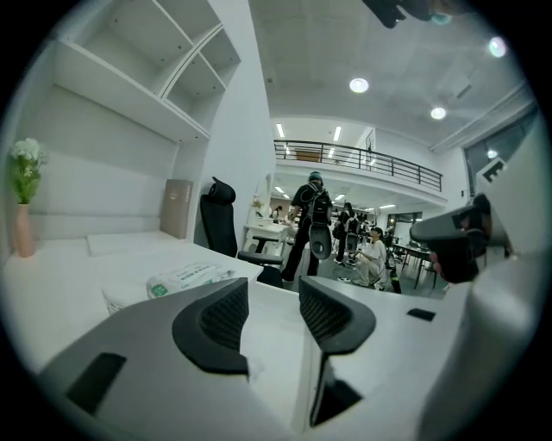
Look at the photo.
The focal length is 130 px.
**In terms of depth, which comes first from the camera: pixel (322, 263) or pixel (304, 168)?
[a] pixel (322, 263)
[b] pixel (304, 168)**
[a] pixel (322, 263)

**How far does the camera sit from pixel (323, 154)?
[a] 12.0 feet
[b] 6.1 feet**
[a] 12.0 feet

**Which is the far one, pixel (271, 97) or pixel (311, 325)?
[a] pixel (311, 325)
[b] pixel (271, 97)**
[b] pixel (271, 97)

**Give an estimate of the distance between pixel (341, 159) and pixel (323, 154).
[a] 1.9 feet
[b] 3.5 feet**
[a] 1.9 feet

